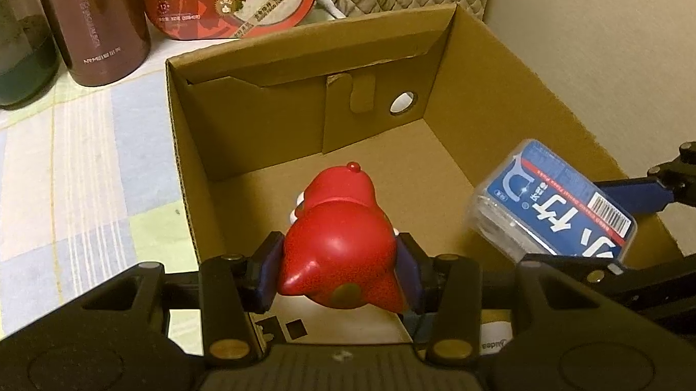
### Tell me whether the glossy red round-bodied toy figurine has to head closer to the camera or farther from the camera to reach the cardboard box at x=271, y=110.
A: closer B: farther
B

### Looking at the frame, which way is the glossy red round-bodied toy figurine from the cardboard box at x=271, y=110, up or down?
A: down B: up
A

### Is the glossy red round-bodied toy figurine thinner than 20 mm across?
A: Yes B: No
B

